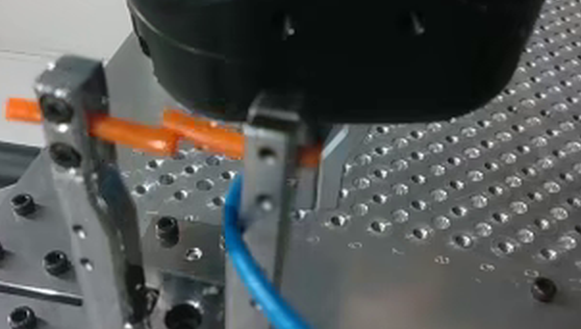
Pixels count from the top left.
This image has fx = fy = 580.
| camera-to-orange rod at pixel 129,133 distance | 69 mm |
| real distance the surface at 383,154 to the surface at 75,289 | 177 mm |
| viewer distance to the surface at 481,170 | 328 mm |
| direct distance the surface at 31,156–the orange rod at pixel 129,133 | 314 mm |
